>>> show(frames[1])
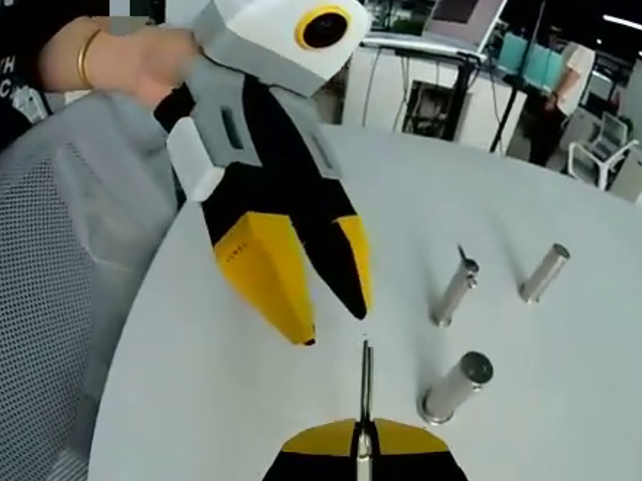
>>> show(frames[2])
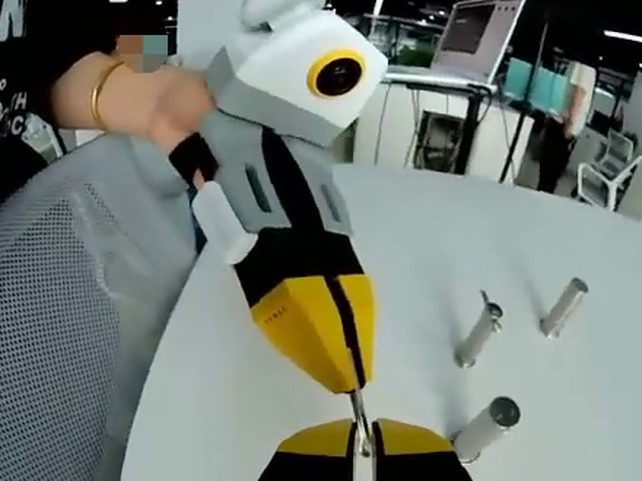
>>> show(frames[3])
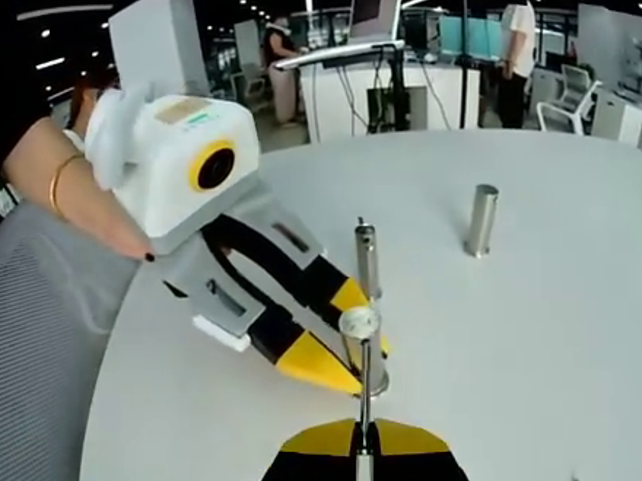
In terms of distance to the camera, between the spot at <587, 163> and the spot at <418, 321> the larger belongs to the spot at <587, 163>.
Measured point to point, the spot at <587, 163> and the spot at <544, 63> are 5.353 m apart.
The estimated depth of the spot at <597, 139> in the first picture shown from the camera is 2.348 m.
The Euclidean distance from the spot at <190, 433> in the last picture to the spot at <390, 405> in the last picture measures 0.131 m.
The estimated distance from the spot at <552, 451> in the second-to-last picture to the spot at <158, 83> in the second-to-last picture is 0.363 m.
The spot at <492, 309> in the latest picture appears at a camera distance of 0.203 m.
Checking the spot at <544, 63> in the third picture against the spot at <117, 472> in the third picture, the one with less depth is the spot at <117, 472> in the third picture.
